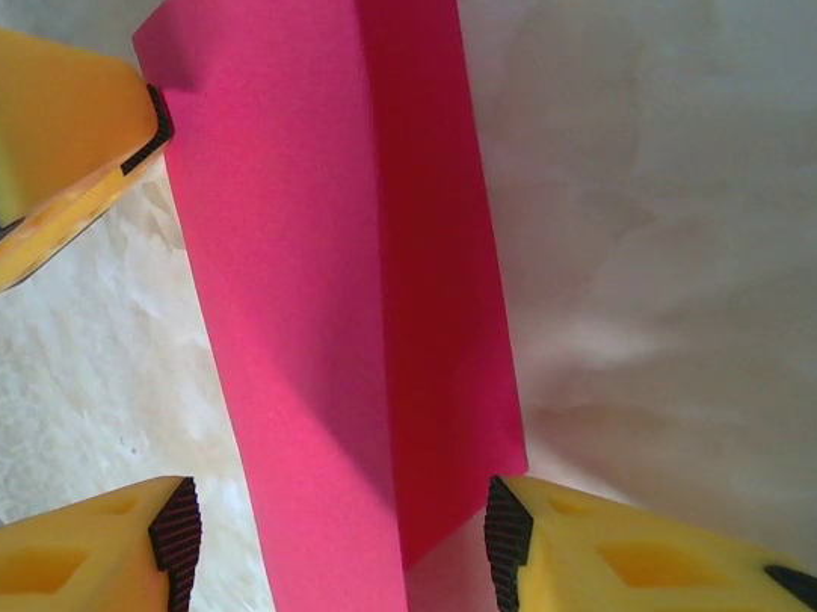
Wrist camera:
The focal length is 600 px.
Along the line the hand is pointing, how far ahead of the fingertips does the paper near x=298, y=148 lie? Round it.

3 cm.

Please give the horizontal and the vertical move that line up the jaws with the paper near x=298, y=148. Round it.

1 cm to the left, then 5 cm up.

